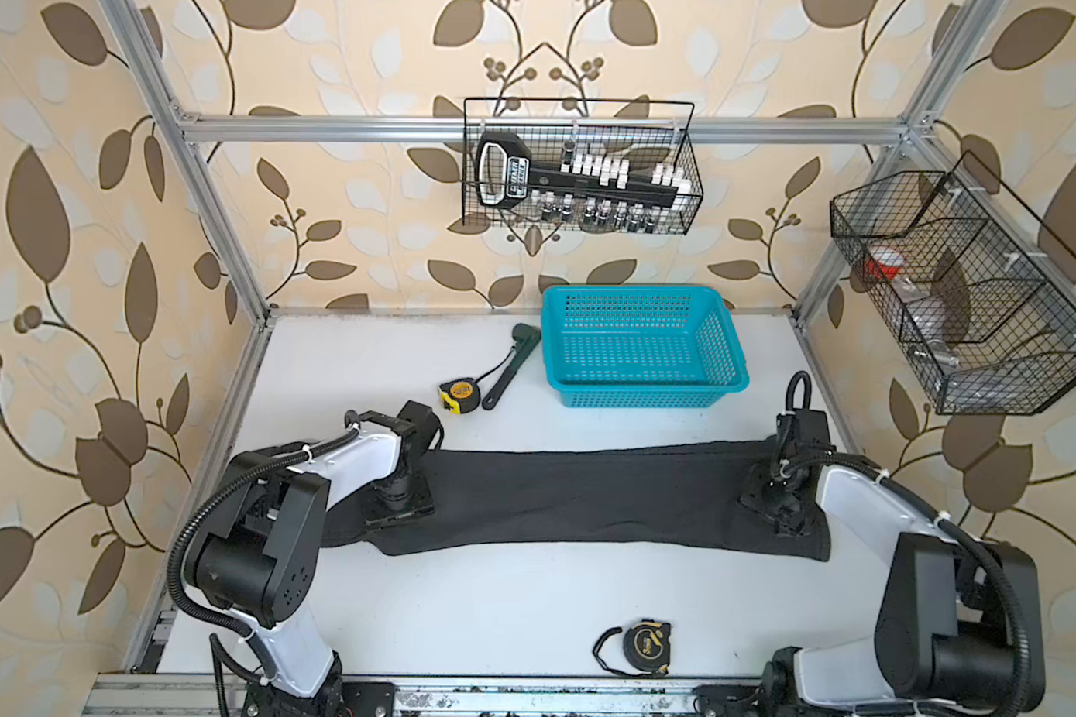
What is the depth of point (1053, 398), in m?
0.669
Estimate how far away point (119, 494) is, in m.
0.840
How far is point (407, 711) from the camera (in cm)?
76.4
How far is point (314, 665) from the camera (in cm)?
63.0
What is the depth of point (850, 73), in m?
0.882
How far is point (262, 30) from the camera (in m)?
0.843
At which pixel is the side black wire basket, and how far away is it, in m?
(988, 311), 0.750 m
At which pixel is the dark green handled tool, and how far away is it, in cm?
(525, 336), 116.7 cm
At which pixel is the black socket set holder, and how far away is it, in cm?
(565, 187), 87.2 cm
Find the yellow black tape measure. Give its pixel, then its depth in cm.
(459, 396), 105.8 cm
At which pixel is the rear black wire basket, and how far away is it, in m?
(538, 162), 0.858 m
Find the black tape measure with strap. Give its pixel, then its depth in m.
(648, 645), 0.785 m
